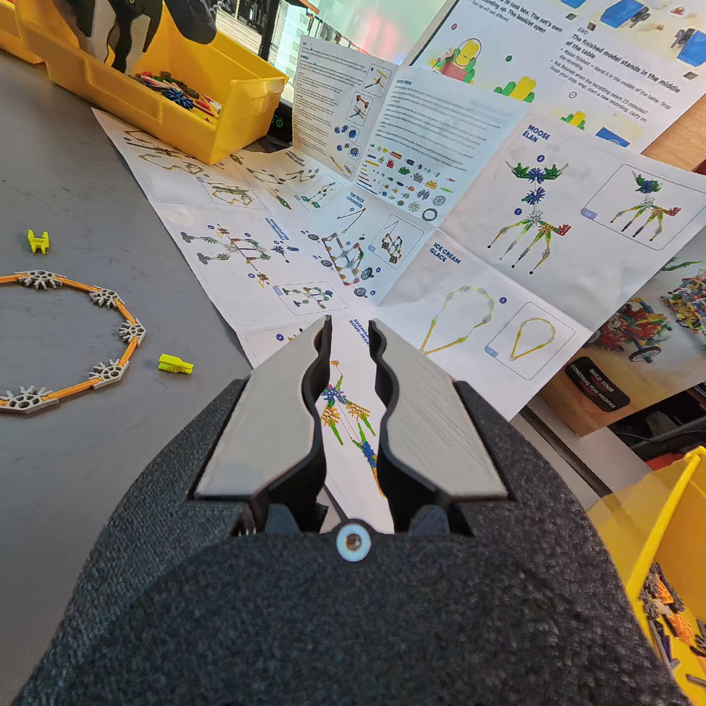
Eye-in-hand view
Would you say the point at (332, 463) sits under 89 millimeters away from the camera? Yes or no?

No

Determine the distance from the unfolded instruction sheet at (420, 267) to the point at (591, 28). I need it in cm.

~28.9 centimeters

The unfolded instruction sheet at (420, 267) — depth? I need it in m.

~0.340 meters

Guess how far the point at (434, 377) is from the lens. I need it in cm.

~9.8 centimeters

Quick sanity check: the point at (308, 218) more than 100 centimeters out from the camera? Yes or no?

No

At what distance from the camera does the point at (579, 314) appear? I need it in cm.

~27.9 centimeters

